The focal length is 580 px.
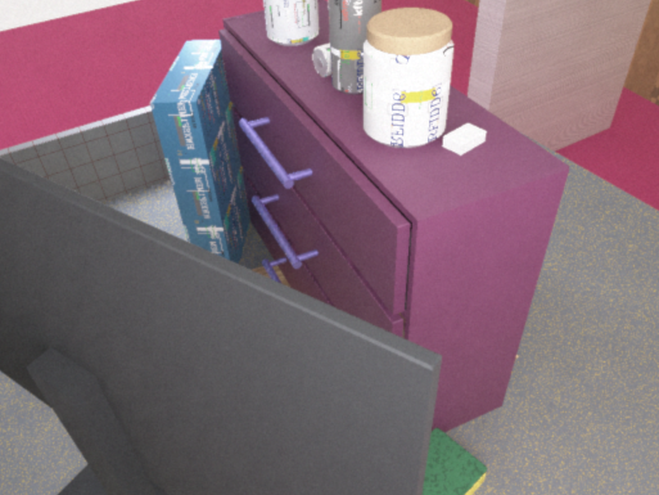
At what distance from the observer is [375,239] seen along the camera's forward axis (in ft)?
1.708

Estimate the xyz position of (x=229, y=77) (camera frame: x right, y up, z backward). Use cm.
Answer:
(-14.6, 24.7, -84.2)

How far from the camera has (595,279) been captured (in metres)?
0.904

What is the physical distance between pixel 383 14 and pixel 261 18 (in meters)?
0.350

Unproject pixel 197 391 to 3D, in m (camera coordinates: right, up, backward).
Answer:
(-0.081, -0.088, -0.349)

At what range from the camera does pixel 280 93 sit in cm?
65.9

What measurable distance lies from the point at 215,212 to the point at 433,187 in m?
0.426

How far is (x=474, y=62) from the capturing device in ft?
7.535

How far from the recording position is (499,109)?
7.735 ft

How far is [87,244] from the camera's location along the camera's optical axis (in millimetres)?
311

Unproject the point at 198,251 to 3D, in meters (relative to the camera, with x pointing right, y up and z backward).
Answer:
(-0.059, -0.002, -0.258)

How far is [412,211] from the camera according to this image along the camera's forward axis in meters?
0.469

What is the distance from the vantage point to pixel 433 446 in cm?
66.6

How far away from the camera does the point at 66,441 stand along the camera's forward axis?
723 mm
